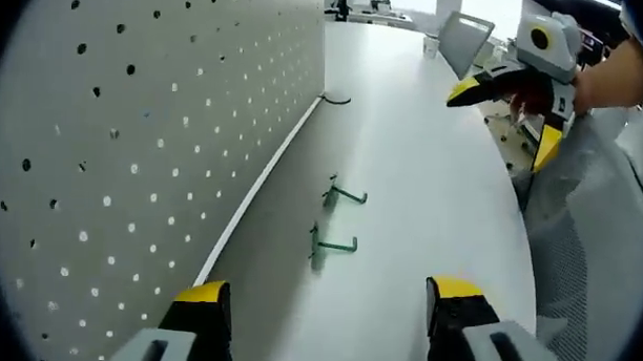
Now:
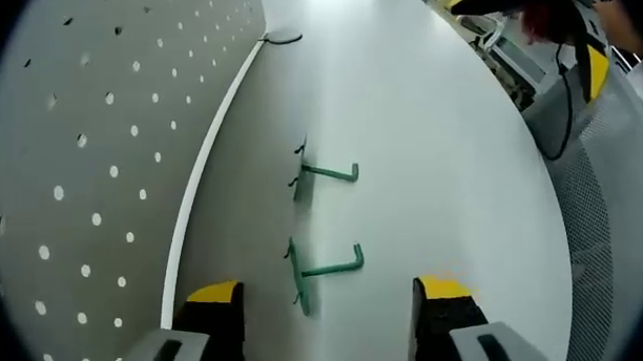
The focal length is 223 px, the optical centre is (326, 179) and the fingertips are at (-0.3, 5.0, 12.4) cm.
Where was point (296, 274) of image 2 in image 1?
[314, 242]
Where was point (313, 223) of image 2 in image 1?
[332, 221]
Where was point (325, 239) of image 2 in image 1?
[337, 230]
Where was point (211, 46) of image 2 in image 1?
[277, 88]
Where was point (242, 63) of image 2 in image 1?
[302, 115]
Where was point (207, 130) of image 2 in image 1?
[266, 164]
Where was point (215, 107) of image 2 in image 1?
[275, 148]
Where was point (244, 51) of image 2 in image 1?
[304, 105]
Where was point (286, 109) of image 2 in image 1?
[329, 153]
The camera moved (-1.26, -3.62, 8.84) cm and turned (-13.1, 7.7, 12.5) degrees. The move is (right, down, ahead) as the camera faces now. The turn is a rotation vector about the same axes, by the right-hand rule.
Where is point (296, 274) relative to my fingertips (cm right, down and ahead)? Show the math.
In image 1: (314, 242)
Lens distortion: small
With the camera's turn undone = (314, 242) rotated by (13.1, -7.7, -12.5) degrees = (293, 194)
Shift in y = 194 − 274 = -80 px
Pixels from centre = 194 − 179 = 15 px
Depth = (focal length × move down − pixels from centre × move ahead) / shift = (223 × (-3.62) − 15 × 8.84) / (-80) = (-807.26 − 132.6) / (-80) = -939.86 / (-80) = 11.7 cm
Right of the camera ≈ -1.7 cm
Down from the camera ≈ 5.4 cm
From the fingertips = (right, down, depth) − fingertips = (-1.7, 5.4, 11.7) − (-0.3, 5.0, 12.4) = (-1.4, 0.4, -0.7) cm
Is that point where the fingertips would close? yes
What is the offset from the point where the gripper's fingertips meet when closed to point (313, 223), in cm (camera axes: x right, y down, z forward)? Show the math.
In image 1: (332, 221)
Lens distortion: small
With the camera's turn undone = (332, 221) rotated by (13.1, -7.7, -12.5) degrees = (306, 171)
Shift in y = 171 − 223 = -52 px
Pixels from centre = 171 − 179 = -8 px
Depth = (focal length × move down − pixels from centre × move ahead) / shift = (223 × (-3.62) − (-8) × 8.84) / (-52) = (-807.26 − (-70.72)) / (-52) = -736.54 / (-52) = 14.2 cm
Right of the camera = (x − centre x) × depth / focal length = (313 − 326) × 14.2 / 223 = -0.8 cm
Down from the camera = (y − centre y) × depth / focal length = (223 − 179) × 14.2 / 223 = 2.8 cm
From the fingertips = (right, down, depth) − fingertips = (-0.8, 2.8, 14.2) − (-0.3, 5.0, 12.4) = (-0.5, -2.2, 1.8) cm
Is that point where the fingertips would close? no
